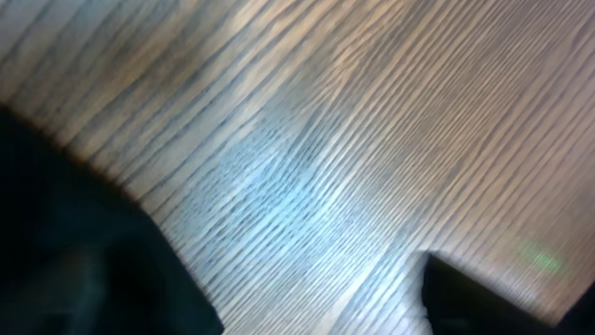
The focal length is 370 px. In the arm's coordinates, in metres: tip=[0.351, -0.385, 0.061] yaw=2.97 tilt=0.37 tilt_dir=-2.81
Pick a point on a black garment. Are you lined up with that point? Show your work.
Black garment: at (1, 207)
Spot straight below the gripper: (203, 170)
Error right in the picture ≈ -0.072 m
Error up in the picture ≈ -0.002 m
Picture right, in the arm's axes = (cos(yaw), sin(yaw)) = (cos(2.97), sin(2.97)) = (-0.985, 0.171)
Picture up, in the arm's axes = (-sin(yaw), cos(yaw)) = (-0.171, -0.985)
Move = error right * picture right + error up * picture up = -0.072 * (-0.985, 0.171) + (-0.002) * (-0.171, -0.985) = (0.071, -0.010) m
New position = tip + move = (0.351, -0.385) + (0.071, -0.010) = (0.422, -0.395) m
Distance to move = sqrt(0.071^2 + (-0.010)^2) = 0.072 m
Lined up (within 0.02 m)? 0.072 >= 0.02, so no
